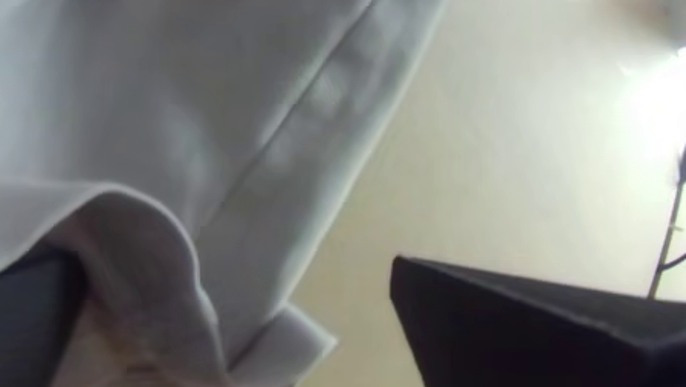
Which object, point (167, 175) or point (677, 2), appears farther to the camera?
point (677, 2)

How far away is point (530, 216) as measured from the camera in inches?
9.21

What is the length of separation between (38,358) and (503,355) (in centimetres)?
7.7

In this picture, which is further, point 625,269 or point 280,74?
point 625,269

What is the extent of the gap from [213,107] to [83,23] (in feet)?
0.122

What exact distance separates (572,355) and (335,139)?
0.299 feet

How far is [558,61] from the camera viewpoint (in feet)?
0.852

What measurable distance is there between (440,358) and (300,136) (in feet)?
0.225

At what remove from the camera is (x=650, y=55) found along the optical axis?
373 millimetres

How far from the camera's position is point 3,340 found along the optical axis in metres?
0.066

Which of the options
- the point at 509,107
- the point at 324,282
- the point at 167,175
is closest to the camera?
the point at 167,175

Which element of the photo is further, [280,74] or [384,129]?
[384,129]

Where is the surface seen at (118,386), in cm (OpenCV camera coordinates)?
(-5.2, 4.8, 11.3)

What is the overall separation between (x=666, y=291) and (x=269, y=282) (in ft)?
1.289

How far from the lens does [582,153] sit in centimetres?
27.2

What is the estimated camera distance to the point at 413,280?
102 mm

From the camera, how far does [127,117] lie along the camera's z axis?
0.112 m

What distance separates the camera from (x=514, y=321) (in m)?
0.075

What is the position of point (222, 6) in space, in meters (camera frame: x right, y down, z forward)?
(-0.029, -0.046, 0.122)

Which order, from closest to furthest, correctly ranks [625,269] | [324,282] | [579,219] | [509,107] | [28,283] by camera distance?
[28,283] < [324,282] < [509,107] < [579,219] < [625,269]

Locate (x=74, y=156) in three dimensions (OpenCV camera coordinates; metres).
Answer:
(-0.059, -0.007, 0.105)

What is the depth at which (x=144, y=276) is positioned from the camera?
0.351 feet

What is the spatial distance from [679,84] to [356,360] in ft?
1.445
